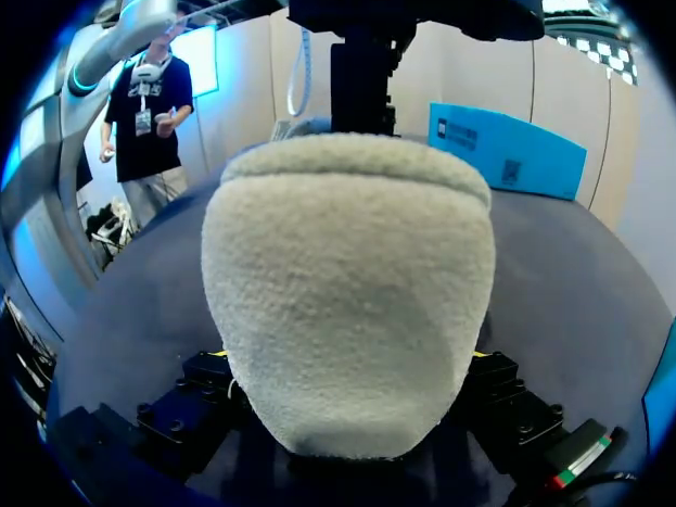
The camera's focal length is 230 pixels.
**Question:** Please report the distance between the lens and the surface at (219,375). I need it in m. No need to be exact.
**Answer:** Depth: 0.06 m.

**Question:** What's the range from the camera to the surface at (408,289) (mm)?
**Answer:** The surface at (408,289) sits about 41 mm away.

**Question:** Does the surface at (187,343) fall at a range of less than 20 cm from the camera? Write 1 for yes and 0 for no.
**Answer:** 1

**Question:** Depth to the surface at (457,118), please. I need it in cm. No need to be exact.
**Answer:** Close to 40 cm.

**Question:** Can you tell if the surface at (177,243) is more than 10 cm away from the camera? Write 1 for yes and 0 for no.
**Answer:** 1

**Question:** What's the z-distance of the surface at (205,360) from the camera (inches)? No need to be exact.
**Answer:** I'd estimate 3 in.

